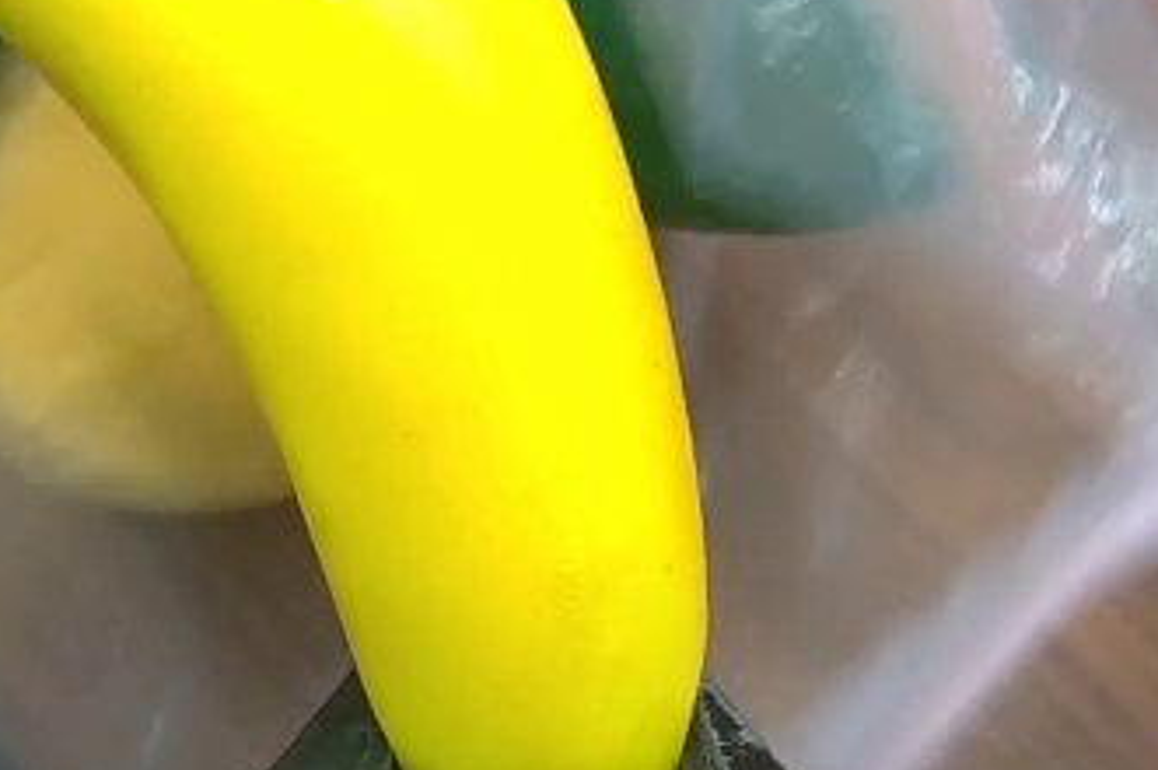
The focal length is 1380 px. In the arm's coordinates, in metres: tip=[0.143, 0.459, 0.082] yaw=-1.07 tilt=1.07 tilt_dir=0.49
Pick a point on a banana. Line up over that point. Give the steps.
Banana: pixel (425, 369)
Where the gripper would land: (543, 694)
Error right in the picture ≈ -0.008 m
Error up in the picture ≈ 0.017 m
Picture right, in the arm's axes = (cos(yaw), sin(yaw)) = (cos(-1.07), sin(-1.07)) = (0.480, -0.877)
Picture up, in the arm's axes = (-sin(yaw), cos(yaw)) = (0.877, 0.480)
Move = error right * picture right + error up * picture up = -0.008 * (0.480, -0.877) + 0.017 * (0.877, 0.480) = (0.011, 0.015) m
Goal = tip + move = (0.143, 0.459) + (0.011, 0.015) = (0.154, 0.474) m
Length of the move = sqrt(0.011^2 + 0.015^2) = 0.019 m
Lined up before moving (within 0.02 m)? 0.019 < 0.02, so yes
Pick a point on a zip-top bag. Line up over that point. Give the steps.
Zip-top bag: pixel (1054, 229)
Where the gripper would land: (543, 694)
Error right in the picture ≈ 0.087 m
Error up in the picture ≈ 0.084 m
Picture right, in the arm's axes = (cos(yaw), sin(yaw)) = (cos(-1.07), sin(-1.07)) = (0.480, -0.877)
Picture up, in the arm's axes = (-sin(yaw), cos(yaw)) = (0.877, 0.480)
Move = error right * picture right + error up * picture up = 0.087 * (0.480, -0.877) + 0.084 * (0.877, 0.480) = (0.115, -0.036) m
Goal = tip + move = (0.143, 0.459) + (0.115, -0.036) = (0.258, 0.423) m
Length of the move = sqrt(0.115^2 + (-0.036)^2) = 0.121 m
Lined up before moving (within 0.02 m)? 0.121 >= 0.02, so no
